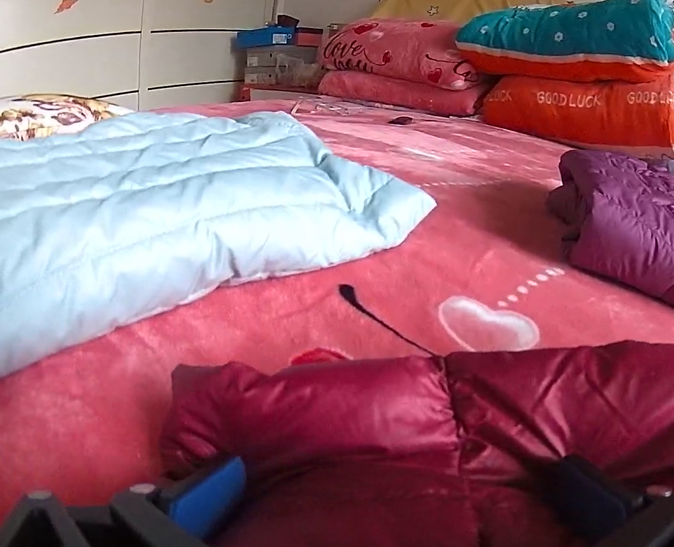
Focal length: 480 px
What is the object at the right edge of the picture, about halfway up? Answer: It is a folded purple quilted item, which looks like a puffy jacket.
what depth is the surface at <498, 262> at
(Unit: centimeters) Answer: 31.3 centimetres.
The bed at <469, 237> or the light blue quilted garment at <105, 224>: which one is farther away from the camera? Answer: The bed.
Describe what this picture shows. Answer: A gripper is at a shiny dark red padded garment on a bed with a pinkish-red cover, with other quilted items lying nearby and colorful folded bedding or pillows stacked at the back.
